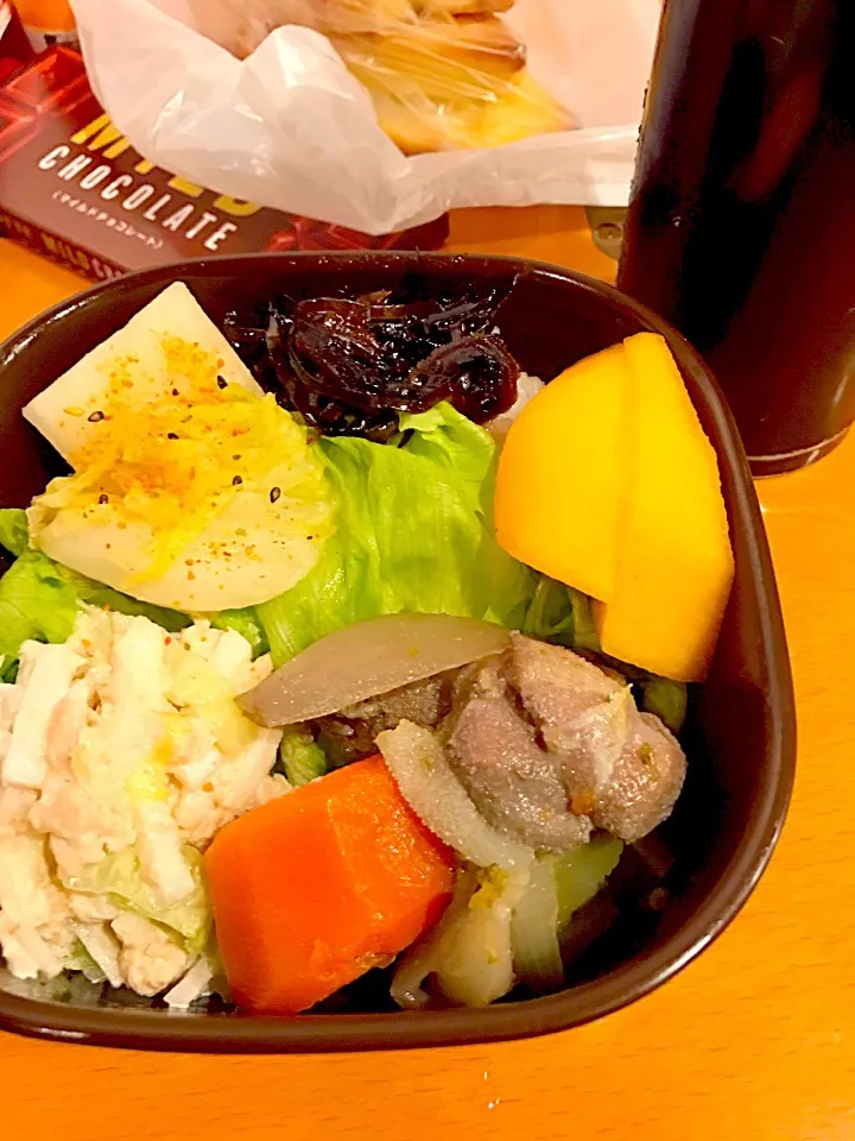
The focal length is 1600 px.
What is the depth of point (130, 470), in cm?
26.6
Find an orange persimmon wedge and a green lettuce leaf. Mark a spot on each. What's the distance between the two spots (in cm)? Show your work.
Orange persimmon wedge: pixel (624, 504), depth ≈ 24.6 cm
Green lettuce leaf: pixel (406, 536), depth ≈ 27.2 cm
Offset across the image ≈ 3.4 cm
Depth offset = 27.2 - 24.6 = 2.6 cm
Total distance = sqrt(offset across the image^2 + depth offset^2) = sqrt(3.4^2 + 2.6^2) = 4.3 cm
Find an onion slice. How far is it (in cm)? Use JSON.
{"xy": [368, 664], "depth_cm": 25.1}
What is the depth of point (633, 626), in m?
0.248
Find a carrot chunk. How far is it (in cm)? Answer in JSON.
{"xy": [323, 888], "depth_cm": 23.1}
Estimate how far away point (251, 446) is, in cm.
27.0
